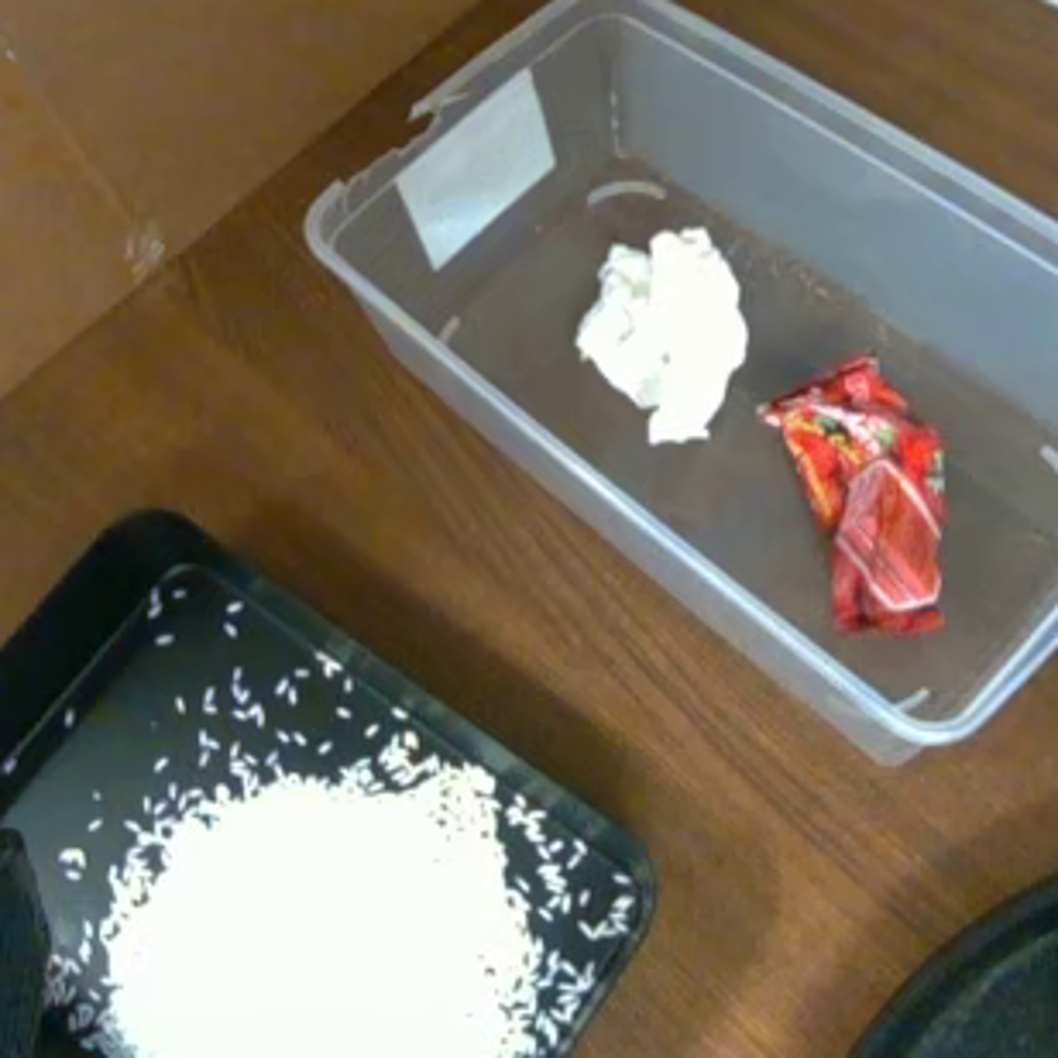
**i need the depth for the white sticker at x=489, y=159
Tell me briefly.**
Close to 19.7 inches.

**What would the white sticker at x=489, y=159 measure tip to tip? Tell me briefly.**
Around 3.1 inches, longest side.

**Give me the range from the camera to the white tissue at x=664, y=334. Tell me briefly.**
Estimated at 18.7 inches.

